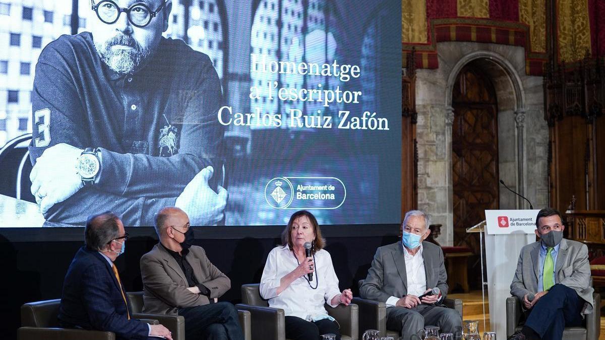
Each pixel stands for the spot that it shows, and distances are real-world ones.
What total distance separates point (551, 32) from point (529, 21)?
1.11ft

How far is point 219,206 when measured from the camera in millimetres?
5480

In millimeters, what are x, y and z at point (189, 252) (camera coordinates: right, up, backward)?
(-722, -527, -4598)

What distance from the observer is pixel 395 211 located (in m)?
6.01

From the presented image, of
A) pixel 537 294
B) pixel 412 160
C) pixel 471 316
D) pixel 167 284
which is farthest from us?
pixel 412 160

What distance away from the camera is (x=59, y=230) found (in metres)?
5.09

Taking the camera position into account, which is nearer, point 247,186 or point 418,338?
point 418,338

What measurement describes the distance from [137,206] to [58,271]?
714 mm

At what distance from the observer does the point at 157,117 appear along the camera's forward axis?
17.5 ft

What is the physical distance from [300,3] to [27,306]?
3171 millimetres

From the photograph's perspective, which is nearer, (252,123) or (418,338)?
(418,338)

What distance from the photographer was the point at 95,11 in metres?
5.22

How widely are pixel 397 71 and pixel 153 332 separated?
10.7 ft

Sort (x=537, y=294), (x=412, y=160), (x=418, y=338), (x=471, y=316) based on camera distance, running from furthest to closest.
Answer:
(x=412, y=160) > (x=471, y=316) > (x=537, y=294) > (x=418, y=338)

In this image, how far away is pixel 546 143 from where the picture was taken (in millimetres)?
10078

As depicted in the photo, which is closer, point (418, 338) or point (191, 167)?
point (418, 338)

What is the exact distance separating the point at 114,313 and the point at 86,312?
16 cm

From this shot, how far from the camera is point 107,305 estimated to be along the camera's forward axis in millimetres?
3645

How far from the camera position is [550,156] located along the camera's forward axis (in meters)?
9.98

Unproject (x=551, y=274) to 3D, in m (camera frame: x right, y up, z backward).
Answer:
(1.80, -0.76, -5.21)

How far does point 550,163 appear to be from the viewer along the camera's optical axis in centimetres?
996

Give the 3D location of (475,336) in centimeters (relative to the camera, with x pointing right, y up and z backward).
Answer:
(79, -77, -331)

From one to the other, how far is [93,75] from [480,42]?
6.03 m
